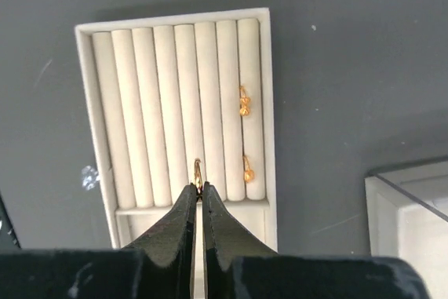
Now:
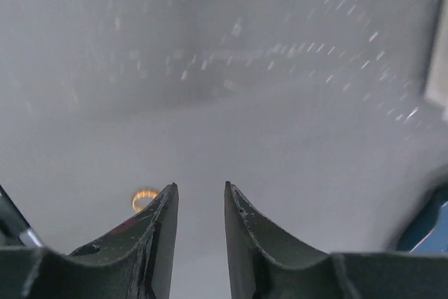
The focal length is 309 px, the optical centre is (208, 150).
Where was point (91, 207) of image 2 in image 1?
out of view
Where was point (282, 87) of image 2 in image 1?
out of view
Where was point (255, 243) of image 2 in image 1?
on the gripper
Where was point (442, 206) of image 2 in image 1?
out of view
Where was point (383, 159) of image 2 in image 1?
out of view
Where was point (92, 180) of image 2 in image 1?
out of view
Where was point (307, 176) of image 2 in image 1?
out of view
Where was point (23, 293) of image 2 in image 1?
on the gripper
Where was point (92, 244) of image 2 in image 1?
on the gripper
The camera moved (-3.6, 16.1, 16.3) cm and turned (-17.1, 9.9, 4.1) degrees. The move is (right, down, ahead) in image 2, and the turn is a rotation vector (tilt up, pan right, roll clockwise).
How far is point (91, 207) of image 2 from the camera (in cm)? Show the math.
Match in image 1: out of view, so can't triangulate
Depth ≈ 23.2 cm
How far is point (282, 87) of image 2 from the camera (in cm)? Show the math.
Match in image 1: out of view, so can't triangulate
Depth ≈ 21.0 cm
